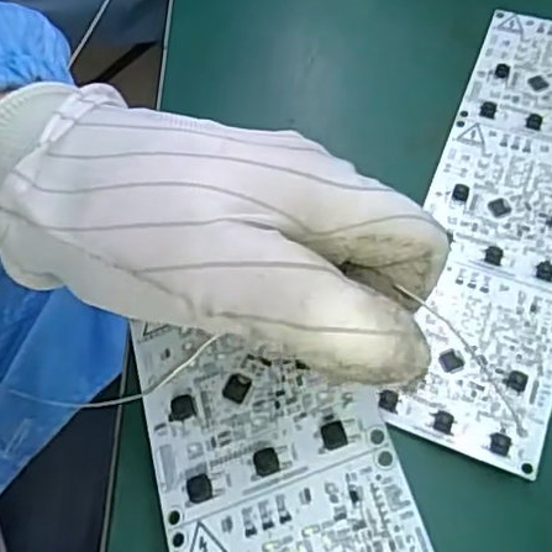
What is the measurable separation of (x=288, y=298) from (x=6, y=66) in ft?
0.402

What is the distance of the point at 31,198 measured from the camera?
18.9cm

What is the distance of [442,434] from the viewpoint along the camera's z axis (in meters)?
0.277

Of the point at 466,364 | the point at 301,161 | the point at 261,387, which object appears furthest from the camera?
the point at 466,364

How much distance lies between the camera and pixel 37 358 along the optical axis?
0.414m

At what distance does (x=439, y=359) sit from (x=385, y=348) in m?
0.112

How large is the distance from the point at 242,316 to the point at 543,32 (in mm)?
256

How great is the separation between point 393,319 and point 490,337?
117mm

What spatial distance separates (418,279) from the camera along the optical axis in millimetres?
207

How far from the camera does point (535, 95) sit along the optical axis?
33.7 cm

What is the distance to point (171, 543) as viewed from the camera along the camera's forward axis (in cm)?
21.5

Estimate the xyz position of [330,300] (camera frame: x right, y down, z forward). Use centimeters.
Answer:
(1.3, 0.5, 17.9)

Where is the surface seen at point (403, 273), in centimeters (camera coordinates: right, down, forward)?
(3.5, -0.1, 20.7)

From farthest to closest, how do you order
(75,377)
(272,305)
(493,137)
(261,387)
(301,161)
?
1. (75,377)
2. (493,137)
3. (261,387)
4. (301,161)
5. (272,305)

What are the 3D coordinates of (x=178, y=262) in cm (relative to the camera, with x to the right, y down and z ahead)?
(-2.3, -0.4, 17.7)

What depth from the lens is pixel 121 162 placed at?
0.192 meters

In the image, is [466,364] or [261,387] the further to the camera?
[466,364]

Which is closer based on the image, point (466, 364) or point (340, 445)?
point (340, 445)

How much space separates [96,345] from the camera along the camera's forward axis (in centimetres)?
43.7

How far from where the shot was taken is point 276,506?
0.689ft

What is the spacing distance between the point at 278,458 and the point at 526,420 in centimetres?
10.8

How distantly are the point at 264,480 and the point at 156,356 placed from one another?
54 mm
